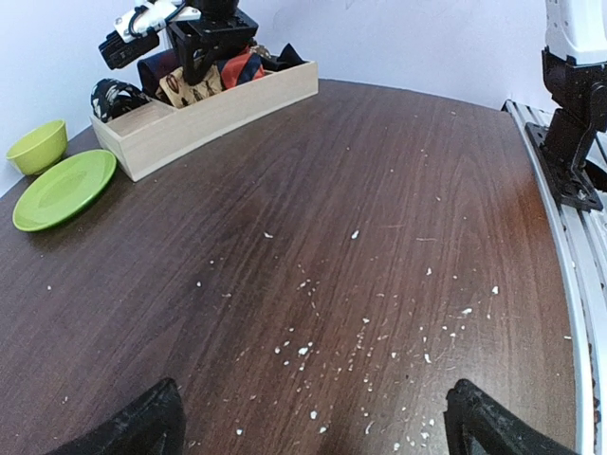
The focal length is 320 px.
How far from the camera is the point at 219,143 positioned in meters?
0.364

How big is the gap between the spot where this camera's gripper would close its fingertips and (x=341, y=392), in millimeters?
81

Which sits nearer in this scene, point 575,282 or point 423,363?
point 423,363

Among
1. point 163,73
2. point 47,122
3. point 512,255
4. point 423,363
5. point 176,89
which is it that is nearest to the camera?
point 423,363

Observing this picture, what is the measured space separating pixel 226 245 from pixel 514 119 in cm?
48.2

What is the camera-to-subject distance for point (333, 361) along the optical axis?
0.584ft

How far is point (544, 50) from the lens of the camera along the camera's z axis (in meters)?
0.259

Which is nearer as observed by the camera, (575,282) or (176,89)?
(575,282)

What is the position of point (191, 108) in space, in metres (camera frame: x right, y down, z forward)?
(-0.138, -0.147, 0.328)

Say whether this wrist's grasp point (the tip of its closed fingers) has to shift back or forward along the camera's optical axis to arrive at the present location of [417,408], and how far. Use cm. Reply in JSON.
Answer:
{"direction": "forward", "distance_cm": 6.1}

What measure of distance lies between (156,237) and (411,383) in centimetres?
22.7

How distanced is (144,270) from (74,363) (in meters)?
0.093

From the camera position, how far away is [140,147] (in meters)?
0.303

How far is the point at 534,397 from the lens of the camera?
5.79 inches

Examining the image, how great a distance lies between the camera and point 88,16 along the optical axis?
0.398 metres

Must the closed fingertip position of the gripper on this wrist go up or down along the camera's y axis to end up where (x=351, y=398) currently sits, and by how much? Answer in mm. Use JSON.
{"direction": "down", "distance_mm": 37}

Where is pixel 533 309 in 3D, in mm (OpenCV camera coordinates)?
(162, 53, 191)

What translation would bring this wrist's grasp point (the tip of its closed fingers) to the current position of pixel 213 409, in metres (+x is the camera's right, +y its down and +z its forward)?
(-0.056, 0.044, 0.064)

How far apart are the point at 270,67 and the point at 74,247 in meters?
0.356

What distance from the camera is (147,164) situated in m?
0.321

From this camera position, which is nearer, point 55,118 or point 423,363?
point 423,363

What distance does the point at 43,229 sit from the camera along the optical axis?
0.889 feet

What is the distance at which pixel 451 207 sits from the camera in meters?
0.272

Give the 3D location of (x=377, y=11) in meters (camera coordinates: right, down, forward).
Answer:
(0.118, -0.406, 0.470)

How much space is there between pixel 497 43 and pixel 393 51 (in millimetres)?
197

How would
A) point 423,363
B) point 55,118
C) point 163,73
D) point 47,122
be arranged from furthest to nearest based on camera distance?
point 55,118 > point 47,122 > point 163,73 > point 423,363

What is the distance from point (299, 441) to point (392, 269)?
0.133 m
